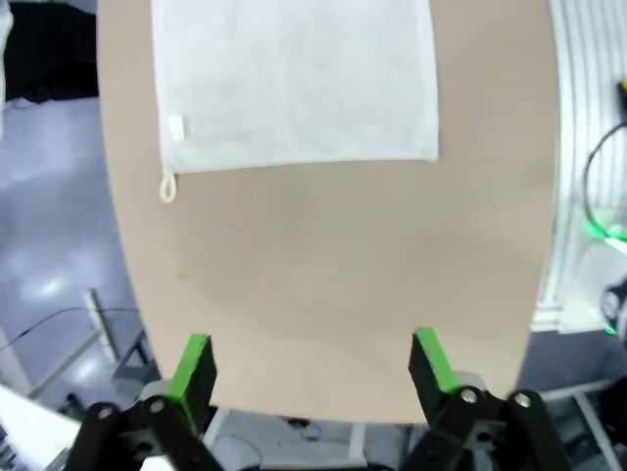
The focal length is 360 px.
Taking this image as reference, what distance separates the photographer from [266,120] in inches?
15.50

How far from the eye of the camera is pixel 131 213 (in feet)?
1.54

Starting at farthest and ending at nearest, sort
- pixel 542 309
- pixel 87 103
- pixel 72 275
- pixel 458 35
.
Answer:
1. pixel 72 275
2. pixel 87 103
3. pixel 542 309
4. pixel 458 35

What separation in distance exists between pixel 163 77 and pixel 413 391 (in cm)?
56.2

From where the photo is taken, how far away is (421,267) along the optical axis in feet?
1.39

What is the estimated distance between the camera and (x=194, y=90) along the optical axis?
1.292 feet

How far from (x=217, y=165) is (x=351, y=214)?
17.6cm

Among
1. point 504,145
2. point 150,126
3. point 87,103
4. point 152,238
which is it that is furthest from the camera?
point 87,103

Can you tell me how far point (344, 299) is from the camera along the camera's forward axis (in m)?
0.46

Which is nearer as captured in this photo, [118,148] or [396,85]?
[396,85]

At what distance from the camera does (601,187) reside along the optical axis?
1.508 ft

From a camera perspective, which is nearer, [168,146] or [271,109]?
[271,109]

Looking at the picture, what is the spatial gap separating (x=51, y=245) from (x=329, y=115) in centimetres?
207.0

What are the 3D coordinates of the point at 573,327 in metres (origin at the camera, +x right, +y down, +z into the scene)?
(0.499, 0.163, 0.538)

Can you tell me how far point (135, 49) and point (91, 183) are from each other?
4.636 feet

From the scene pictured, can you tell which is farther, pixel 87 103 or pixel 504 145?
pixel 87 103

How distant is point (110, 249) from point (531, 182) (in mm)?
1814

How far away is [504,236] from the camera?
0.39 metres

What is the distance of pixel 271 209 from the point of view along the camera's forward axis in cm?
43.1

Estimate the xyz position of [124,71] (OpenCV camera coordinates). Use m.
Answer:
(-0.256, -0.232, 0.398)

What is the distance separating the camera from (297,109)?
38.4 centimetres

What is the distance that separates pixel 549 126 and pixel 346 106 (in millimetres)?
242

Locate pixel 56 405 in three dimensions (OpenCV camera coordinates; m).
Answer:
(-2.355, 1.501, 2.397)
